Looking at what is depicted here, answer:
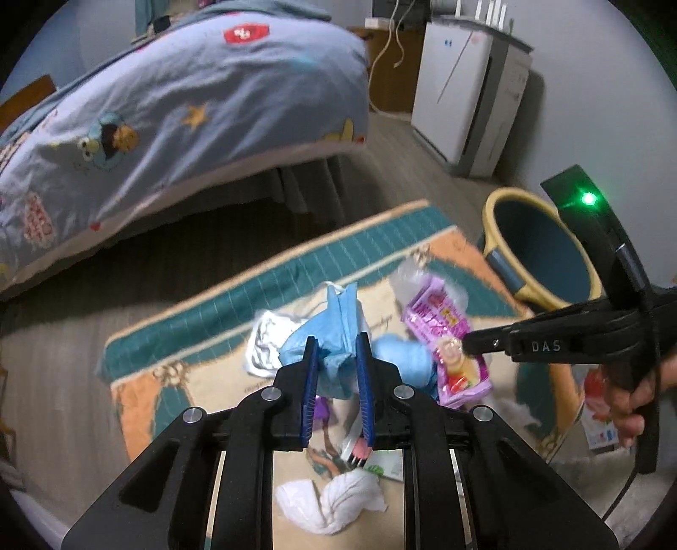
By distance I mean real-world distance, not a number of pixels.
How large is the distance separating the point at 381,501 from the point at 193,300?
29.3cm

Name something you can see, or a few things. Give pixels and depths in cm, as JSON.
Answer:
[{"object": "rug", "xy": [296, 262], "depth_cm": 30.8}, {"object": "blue face mask", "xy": [334, 326], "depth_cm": 13.5}]

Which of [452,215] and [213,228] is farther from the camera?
[452,215]

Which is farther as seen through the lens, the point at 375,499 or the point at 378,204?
the point at 378,204

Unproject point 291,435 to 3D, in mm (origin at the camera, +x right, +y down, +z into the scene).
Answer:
(-13, 44, 64)

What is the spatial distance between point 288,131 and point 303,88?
6.9 centimetres

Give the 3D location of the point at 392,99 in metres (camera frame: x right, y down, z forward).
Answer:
(0.282, -0.954, 1.123)

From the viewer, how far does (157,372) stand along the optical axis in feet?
0.735

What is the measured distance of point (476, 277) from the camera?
305 mm

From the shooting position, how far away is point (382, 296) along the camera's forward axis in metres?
0.291

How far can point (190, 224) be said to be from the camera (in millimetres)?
665

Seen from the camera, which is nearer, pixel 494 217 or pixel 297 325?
pixel 297 325

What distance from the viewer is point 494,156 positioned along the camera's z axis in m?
0.793

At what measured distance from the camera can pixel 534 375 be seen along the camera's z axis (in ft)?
0.755

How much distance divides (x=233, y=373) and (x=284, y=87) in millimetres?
371

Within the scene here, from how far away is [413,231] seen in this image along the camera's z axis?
0.344 metres

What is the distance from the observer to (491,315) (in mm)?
276
